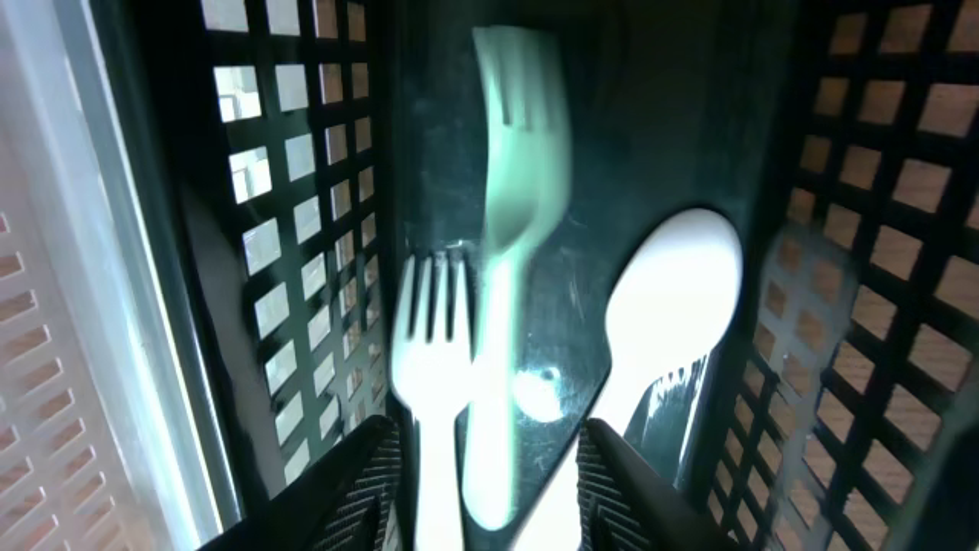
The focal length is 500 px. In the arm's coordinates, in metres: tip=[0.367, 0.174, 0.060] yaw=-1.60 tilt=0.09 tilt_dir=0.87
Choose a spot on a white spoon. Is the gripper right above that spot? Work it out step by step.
White spoon: pixel (678, 288)
Where the gripper would land: (500, 314)
Error right in the image ≈ 0.051 m
Error up in the image ≈ 0.011 m
Image right, in the arm's axes = (cos(yaw), sin(yaw)) = (cos(-1.60), sin(-1.60)) = (-0.029, -1.000)
Image up, in the arm's axes = (-sin(yaw), cos(yaw)) = (1.000, -0.029)
Move = error right × image right + error up × image up = 0.051 × (-0.029, -1.000) + 0.011 × (1.000, -0.029) = (0.010, -0.051) m
Target = tip + move = (0.367, 0.174) + (0.010, -0.051) = (0.377, 0.123) m
Length of the move = √(0.010² + (-0.051)²) = 0.052 m
Lined up (within 0.02 m)? 0.052 ≥ 0.02, so no
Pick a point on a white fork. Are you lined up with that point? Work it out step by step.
White fork: pixel (430, 360)
Where the gripper would land: (500, 314)
Error right in the image ≈ -0.022 m
Error up in the image ≈ -0.016 m
Image right, in the arm's axes = (cos(yaw), sin(yaw)) = (cos(-1.60), sin(-1.60)) = (-0.029, -1.000)
Image up, in the arm's axes = (-sin(yaw), cos(yaw)) = (1.000, -0.029)
Move = error right × image right + error up × image up = -0.022 × (-0.029, -1.000) + (-0.016) × (1.000, -0.029) = (-0.015, 0.022) m
Target = tip + move = (0.367, 0.174) + (-0.015, 0.022) = (0.352, 0.196) m
Length of the move = √((-0.015)² + 0.022²) = 0.027 m
Lined up (within 0.02 m)? 0.027 ≥ 0.02, so no
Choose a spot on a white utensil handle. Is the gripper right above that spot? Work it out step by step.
White utensil handle: pixel (439, 518)
Where the gripper would land: (500, 314)
Error right in the image ≈ -0.021 m
Error up in the image ≈ -0.082 m
Image right, in the arm's axes = (cos(yaw), sin(yaw)) = (cos(-1.60), sin(-1.60)) = (-0.029, -1.000)
Image up, in the arm's axes = (-sin(yaw), cos(yaw)) = (1.000, -0.029)
Move = error right × image right + error up × image up = -0.021 × (-0.029, -1.000) + (-0.082) × (1.000, -0.029) = (-0.081, 0.023) m
Target = tip + move = (0.367, 0.174) + (-0.081, 0.023) = (0.286, 0.197) m
Length of the move = √((-0.081)² + 0.023²) = 0.084 m
Lined up (within 0.02 m)? 0.084 ≥ 0.02, so no
